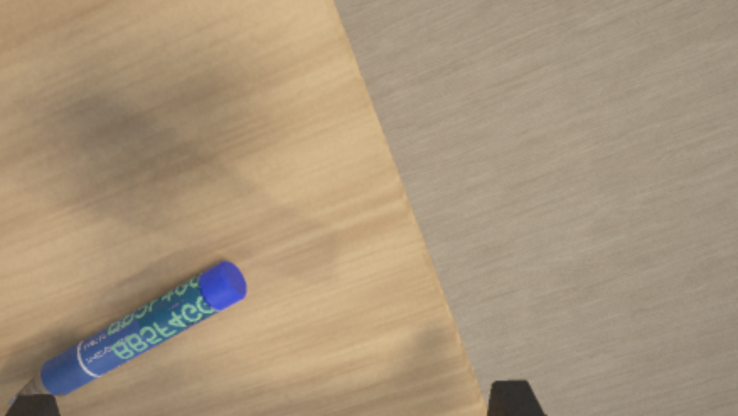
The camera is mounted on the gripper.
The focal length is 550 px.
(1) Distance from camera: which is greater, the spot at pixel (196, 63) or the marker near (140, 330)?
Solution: the marker near (140, 330)
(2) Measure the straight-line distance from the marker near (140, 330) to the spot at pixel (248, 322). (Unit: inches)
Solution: about 1.4 inches
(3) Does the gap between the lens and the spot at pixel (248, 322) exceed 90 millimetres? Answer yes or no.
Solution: yes
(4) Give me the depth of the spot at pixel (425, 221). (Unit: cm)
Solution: about 115.3 centimetres
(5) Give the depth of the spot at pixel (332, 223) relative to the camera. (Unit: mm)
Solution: about 167 millimetres
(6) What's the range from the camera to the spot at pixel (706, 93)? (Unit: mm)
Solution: about 1084 millimetres
